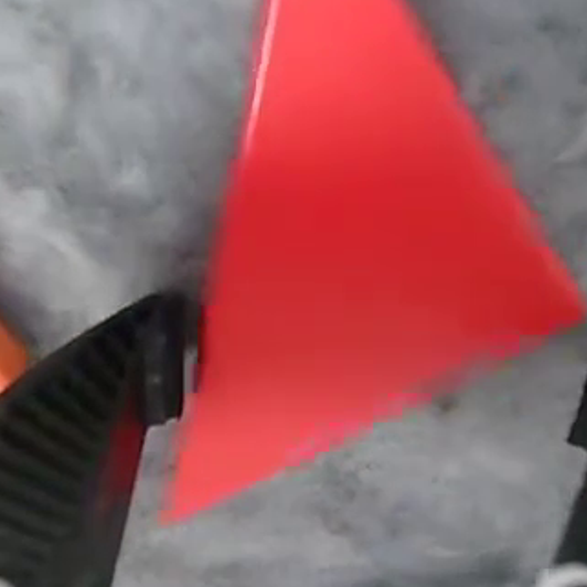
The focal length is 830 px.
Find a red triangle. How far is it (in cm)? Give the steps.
Pixel: (373, 209)
Endpoints: (230, 185), (548, 246)
Size in the image = √((548 − 230)² + (246 − 185)²) = 324 px
True size ≈ 4.3 cm
Depth = focal length × true size ÷ size in the image = 830 × 4.3 ÷ 324 = 11.0 cm
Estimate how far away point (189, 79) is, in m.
0.107
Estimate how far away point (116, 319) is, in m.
0.108
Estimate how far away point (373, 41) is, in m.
0.097
